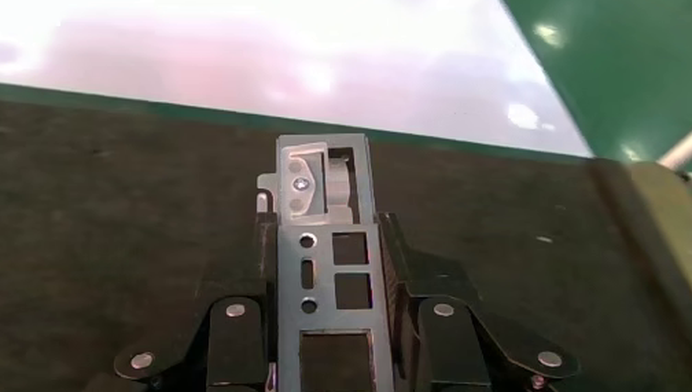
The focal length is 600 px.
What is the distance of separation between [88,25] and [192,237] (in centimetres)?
23.9

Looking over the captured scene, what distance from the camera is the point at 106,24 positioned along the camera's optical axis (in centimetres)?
39.6

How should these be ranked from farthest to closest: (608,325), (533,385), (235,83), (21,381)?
(235,83) → (608,325) → (21,381) → (533,385)

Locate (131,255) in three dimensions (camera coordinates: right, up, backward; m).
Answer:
(-0.076, -0.021, -0.205)

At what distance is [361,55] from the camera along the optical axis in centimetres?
52.0

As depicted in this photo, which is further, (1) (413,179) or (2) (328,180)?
(1) (413,179)

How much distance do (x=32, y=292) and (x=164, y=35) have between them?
277mm

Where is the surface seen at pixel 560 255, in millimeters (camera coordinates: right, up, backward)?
(99, -28, -287)

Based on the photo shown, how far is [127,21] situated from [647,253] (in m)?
0.35

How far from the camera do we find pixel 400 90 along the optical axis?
0.52 m

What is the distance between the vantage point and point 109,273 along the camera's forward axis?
0.20m

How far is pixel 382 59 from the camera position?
1.738 ft

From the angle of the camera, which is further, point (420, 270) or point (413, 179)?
point (413, 179)

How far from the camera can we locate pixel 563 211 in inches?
12.02

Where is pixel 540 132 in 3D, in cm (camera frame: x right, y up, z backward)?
(17.7, 5.7, -57.1)

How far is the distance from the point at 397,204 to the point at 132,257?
11.8 centimetres

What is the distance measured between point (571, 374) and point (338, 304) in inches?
2.34

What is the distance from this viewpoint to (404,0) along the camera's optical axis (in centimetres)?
59.7

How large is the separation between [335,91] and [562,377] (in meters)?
0.39

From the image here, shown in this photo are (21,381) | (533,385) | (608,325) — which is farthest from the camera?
(608,325)

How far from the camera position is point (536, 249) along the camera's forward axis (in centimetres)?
28.4

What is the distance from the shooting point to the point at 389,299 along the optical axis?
0.474 ft
